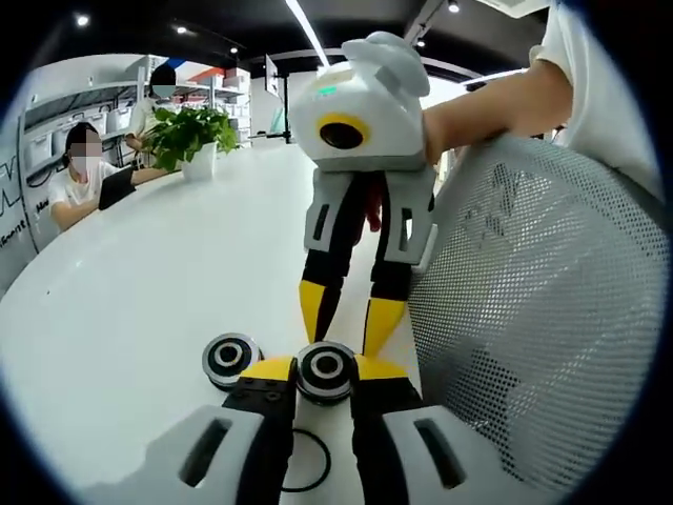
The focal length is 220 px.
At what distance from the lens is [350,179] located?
14.9 cm

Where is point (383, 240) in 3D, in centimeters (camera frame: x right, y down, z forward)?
(3.2, -1.0, 13.5)

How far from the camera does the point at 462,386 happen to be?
12.5 cm

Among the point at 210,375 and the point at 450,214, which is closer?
the point at 210,375

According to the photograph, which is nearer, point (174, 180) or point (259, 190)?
point (259, 190)

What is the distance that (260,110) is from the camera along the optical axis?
4365 millimetres

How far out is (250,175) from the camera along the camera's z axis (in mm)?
658

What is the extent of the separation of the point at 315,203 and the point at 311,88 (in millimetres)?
84

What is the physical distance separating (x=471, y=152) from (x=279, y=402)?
0.270m

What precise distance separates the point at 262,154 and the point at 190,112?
2.135 feet

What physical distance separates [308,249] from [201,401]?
137mm

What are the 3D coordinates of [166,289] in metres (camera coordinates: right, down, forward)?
(-0.188, 0.038, 0.200)

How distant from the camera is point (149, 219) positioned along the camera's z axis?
0.380 m

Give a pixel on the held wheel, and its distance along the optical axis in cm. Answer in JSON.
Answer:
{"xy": [324, 370], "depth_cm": 12.4}

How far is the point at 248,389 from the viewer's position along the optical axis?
0.069 m

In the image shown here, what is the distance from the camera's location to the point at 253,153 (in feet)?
4.016

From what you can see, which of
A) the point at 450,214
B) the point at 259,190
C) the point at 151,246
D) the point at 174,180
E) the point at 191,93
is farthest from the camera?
the point at 191,93

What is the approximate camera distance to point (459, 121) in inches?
6.35

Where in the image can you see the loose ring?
(327, 465)
